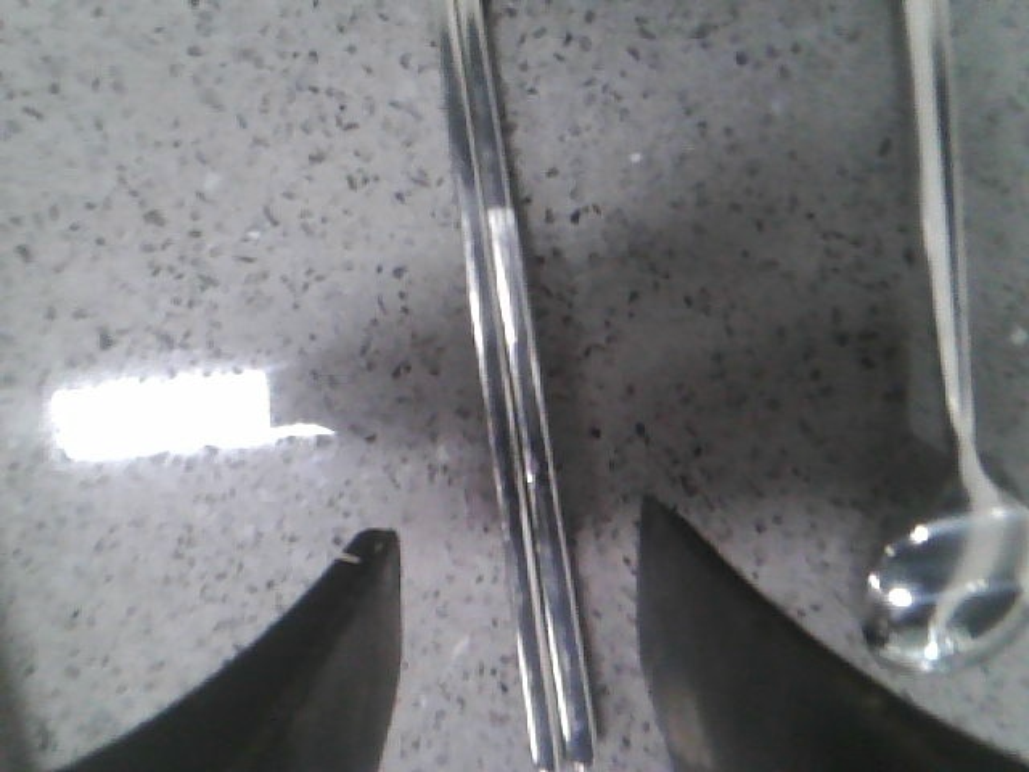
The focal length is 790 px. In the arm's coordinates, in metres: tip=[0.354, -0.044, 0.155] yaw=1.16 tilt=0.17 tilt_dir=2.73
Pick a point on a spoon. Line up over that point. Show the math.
Spoon: pixel (949, 583)
Where the gripper would land: (527, 492)
Gap right in the picture: about 0.086 m
Gap up in the picture: about -0.022 m
Picture right, in the arm's axes = (cos(yaw), sin(yaw)) = (cos(1.16), sin(1.16)) = (0.399, 0.917)
Picture up, in the arm's axes = (-sin(yaw), cos(yaw)) = (-0.917, 0.399)
Move = gap right * picture right + gap up * picture up = 0.086 * (0.399, 0.917) + (-0.022) * (-0.917, 0.399) = (0.054, 0.070) m
Goal = tip + move = (0.354, -0.044) + (0.054, 0.070) = (0.408, 0.026) m
Distance to move = sqrt(0.054^2 + 0.070^2) = 0.088 m
Lined up to begin with (within 0.02 m)? 0.088 >= 0.02, so no
